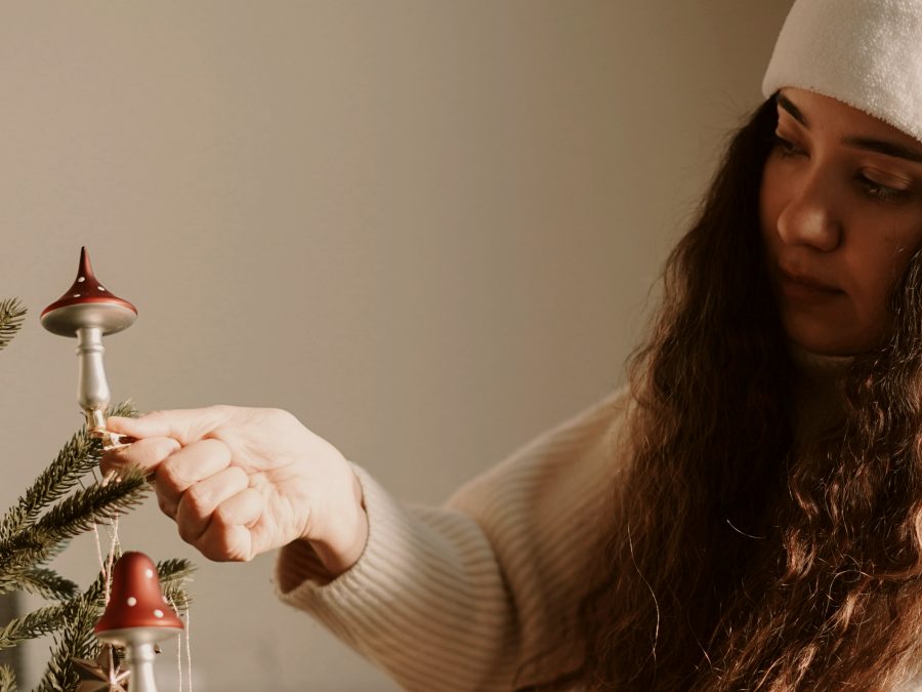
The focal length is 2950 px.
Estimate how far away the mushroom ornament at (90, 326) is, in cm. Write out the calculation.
Edges: (82, 247), (109, 449)
Real span ≈ 11.6 cm
Span in pixels = sqrt((109 - 82)^2 + (449 - 247)^2) = 204 px
Depth = focal length * real span / span in pixels = 2950 * 11.6 / 204 = 167.7 cm
